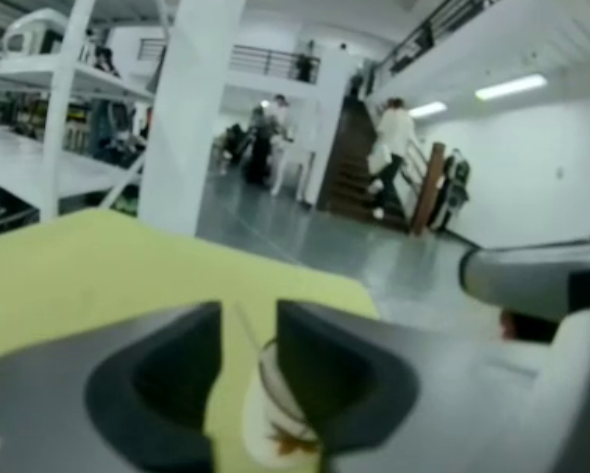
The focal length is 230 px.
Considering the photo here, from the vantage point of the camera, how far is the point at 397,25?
4561 millimetres

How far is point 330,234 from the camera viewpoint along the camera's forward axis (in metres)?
2.130

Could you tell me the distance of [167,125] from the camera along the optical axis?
31.25 inches

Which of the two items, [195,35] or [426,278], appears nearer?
[195,35]

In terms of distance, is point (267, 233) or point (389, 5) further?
point (389, 5)

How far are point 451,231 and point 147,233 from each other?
4674 millimetres

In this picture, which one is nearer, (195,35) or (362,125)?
(195,35)

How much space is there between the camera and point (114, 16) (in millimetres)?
632

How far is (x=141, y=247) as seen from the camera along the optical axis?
0.371m

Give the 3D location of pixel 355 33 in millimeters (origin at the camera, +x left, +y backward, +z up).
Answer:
(-1914, -4986, 5325)

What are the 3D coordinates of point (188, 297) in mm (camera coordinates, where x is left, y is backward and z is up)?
(146, -313, -91)

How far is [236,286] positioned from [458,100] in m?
5.475

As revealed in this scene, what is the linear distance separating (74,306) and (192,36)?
3.371 feet

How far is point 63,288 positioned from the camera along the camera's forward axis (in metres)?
0.216

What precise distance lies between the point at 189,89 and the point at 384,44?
695.0 centimetres

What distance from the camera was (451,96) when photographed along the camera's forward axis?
11.892 feet

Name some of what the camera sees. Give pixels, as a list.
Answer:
- pale cup [272,411]

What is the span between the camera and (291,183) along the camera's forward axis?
3.608 m
